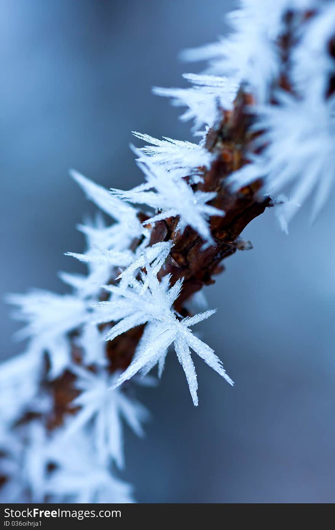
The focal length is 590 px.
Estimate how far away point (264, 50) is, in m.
0.045
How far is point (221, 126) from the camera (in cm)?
4.9
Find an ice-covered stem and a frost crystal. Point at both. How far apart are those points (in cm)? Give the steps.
Ice-covered stem: pixel (189, 241), depth ≈ 5.7 cm
Frost crystal: pixel (160, 329), depth ≈ 5.7 cm
Difference across the image ≈ 0.9 cm
Depth difference = 5.7 - 5.7 = 0.0 cm
Distance = √(difference across the image² + depth difference²) = √(0.9² + 0.0²) = 0.9 cm
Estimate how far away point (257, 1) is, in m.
0.046
